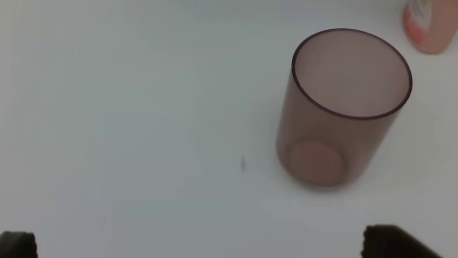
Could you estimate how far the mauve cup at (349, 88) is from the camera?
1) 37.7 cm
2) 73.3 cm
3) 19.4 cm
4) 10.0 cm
1
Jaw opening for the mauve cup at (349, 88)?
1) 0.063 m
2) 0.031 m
1
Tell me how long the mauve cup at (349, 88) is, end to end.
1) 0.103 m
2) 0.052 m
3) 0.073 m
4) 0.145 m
1
